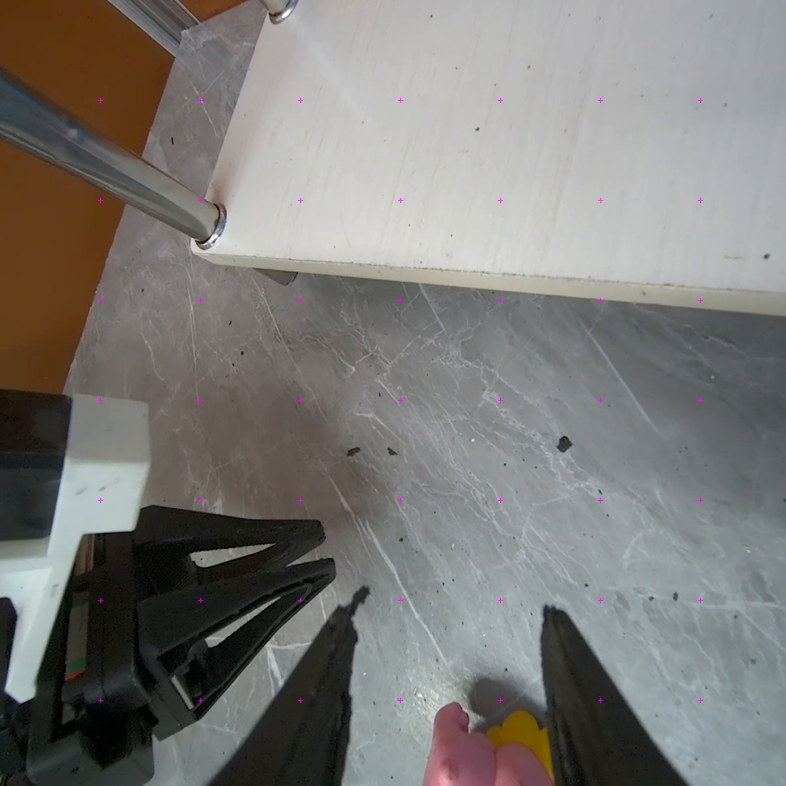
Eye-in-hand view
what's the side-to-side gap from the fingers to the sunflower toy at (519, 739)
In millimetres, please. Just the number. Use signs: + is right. +32
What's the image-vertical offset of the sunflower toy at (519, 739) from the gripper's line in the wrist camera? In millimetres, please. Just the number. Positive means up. -124
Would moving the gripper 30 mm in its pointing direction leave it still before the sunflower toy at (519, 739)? yes
